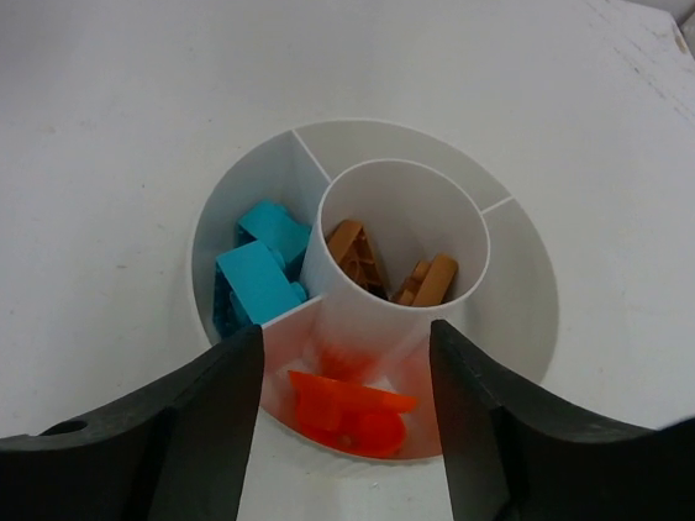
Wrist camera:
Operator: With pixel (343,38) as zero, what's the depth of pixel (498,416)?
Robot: around -0.314m
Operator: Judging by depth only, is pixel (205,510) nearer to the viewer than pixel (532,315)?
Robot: yes
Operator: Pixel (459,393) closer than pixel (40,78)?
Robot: yes
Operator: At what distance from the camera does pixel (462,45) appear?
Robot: around 0.419m
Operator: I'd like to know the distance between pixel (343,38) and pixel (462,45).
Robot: around 0.106m
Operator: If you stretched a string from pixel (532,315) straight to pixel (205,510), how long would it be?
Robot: around 0.152m
